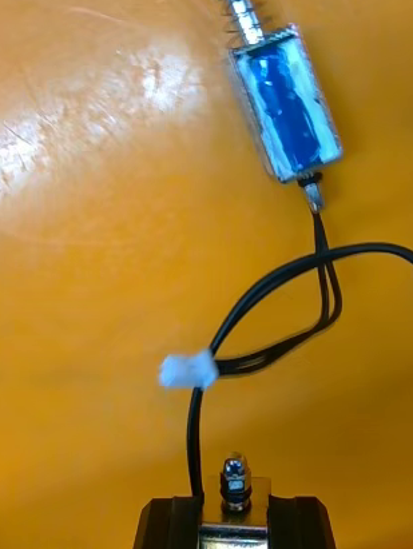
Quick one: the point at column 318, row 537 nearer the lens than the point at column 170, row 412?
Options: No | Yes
Yes

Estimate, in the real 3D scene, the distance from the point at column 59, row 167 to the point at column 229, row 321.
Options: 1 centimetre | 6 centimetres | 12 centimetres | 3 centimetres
6 centimetres

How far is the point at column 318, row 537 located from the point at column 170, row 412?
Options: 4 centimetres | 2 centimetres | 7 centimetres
7 centimetres

